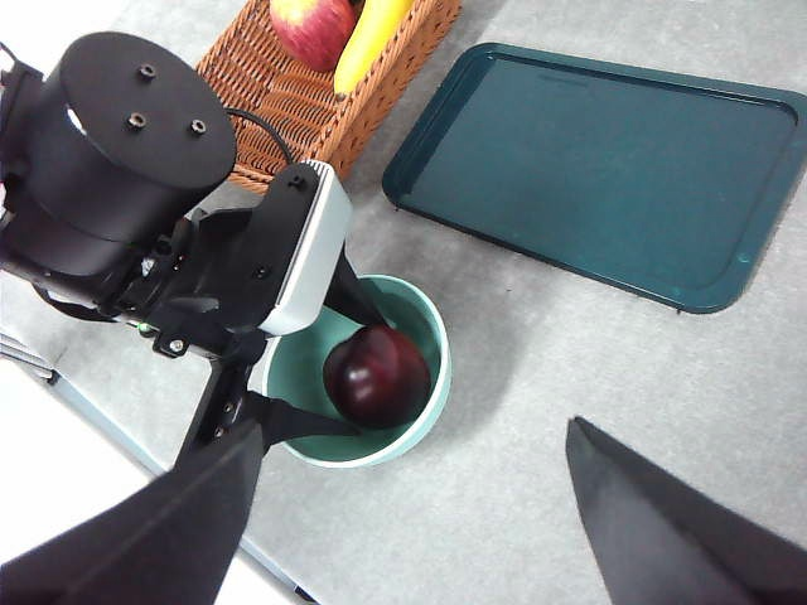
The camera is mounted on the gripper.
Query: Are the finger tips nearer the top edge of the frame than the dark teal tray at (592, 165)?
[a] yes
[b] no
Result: [b]
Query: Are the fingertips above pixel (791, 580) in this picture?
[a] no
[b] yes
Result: [b]
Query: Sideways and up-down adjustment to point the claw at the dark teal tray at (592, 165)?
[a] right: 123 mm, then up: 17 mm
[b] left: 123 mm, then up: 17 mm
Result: [a]
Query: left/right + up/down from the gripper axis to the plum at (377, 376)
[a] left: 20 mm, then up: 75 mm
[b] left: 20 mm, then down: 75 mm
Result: [b]
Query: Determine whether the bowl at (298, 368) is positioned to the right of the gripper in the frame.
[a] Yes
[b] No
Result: [b]
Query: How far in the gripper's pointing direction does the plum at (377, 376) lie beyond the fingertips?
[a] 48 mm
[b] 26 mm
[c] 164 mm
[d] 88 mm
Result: [c]
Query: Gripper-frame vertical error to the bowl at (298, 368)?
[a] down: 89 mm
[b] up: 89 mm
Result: [a]
